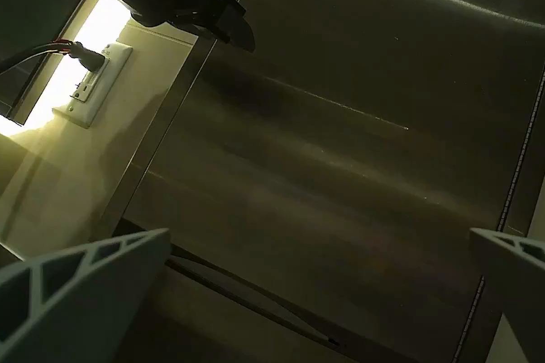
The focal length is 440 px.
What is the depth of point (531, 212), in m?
0.427
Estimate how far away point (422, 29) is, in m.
0.516
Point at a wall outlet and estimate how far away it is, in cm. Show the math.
Location: (81, 109)
Opposite edges: (70, 120), (114, 42)
Apparent size = √((114 − 70)² + (120 − 42)²) = 90 px
Actual size ≈ 12.0 cm
Distance from the camera = focal length × actual size / apparent size = 440 × 12.0 / 90 = 58.7 cm
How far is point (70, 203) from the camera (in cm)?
51.8
